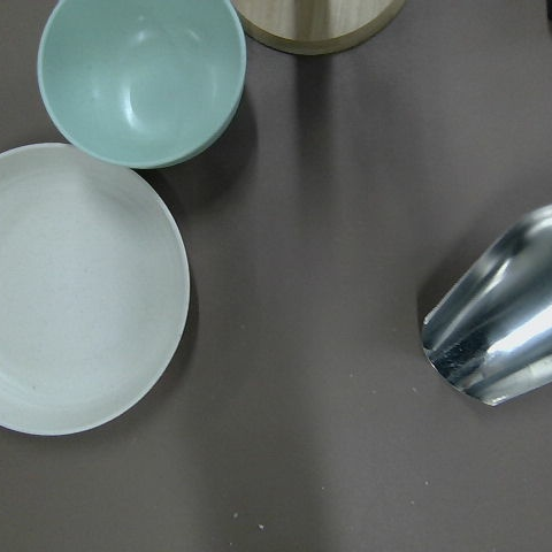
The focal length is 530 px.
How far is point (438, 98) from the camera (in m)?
0.368
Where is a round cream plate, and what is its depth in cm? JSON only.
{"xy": [53, 284], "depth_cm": 38.9}
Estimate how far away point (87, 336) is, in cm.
38.5
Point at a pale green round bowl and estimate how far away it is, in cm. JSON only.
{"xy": [140, 77], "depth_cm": 38.0}
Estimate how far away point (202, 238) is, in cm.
38.2
